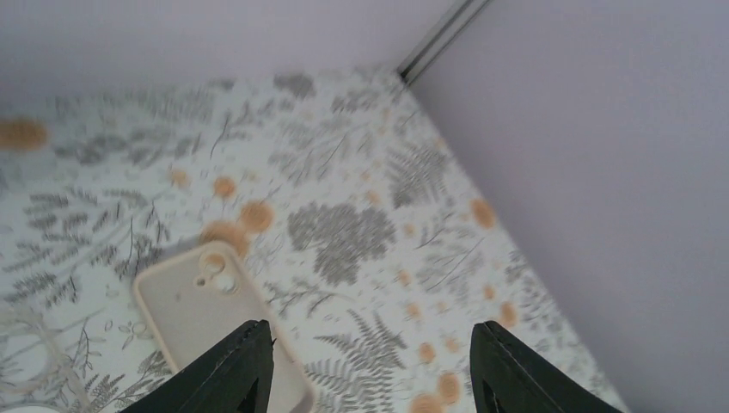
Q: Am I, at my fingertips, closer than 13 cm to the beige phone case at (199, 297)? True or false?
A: False.
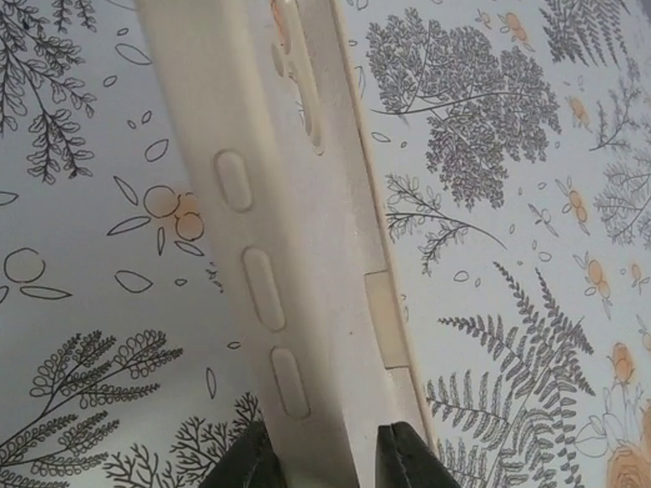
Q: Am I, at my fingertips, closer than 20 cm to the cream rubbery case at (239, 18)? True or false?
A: True.
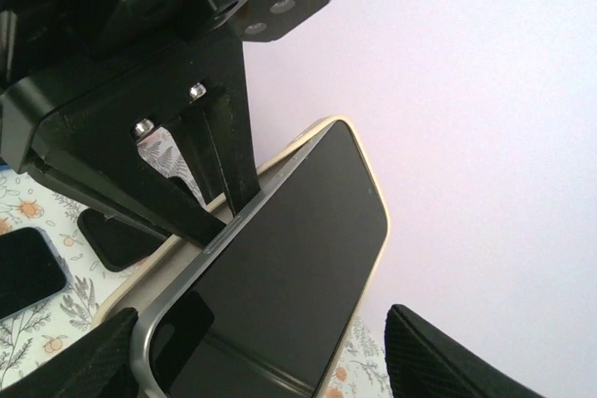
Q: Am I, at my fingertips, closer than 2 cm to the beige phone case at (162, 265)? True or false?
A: False.
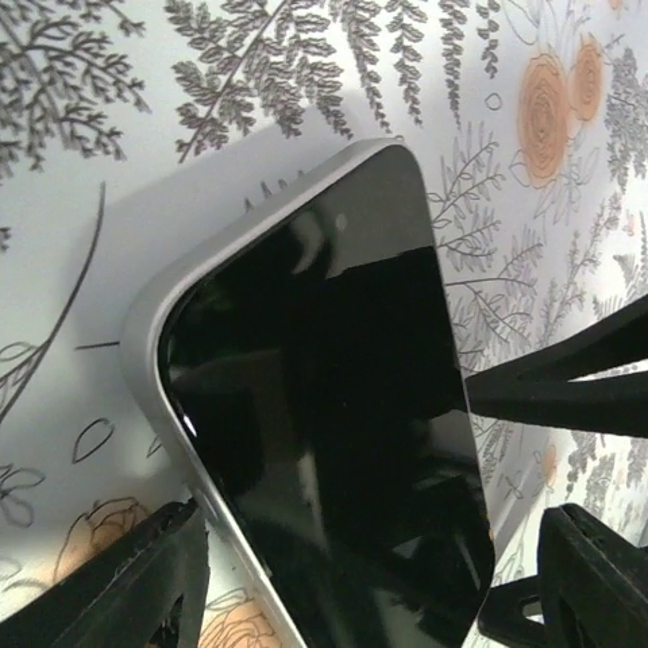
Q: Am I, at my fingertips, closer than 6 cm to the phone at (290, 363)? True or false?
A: True.
